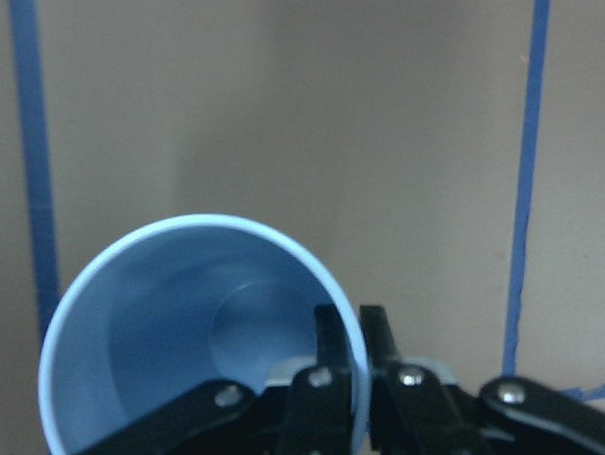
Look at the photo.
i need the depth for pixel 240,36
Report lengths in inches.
9.2
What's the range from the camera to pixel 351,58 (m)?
0.249
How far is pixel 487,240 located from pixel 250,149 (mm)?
138
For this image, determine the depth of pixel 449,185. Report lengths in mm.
278
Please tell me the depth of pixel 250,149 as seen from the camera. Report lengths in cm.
24.5
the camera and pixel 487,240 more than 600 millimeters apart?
No
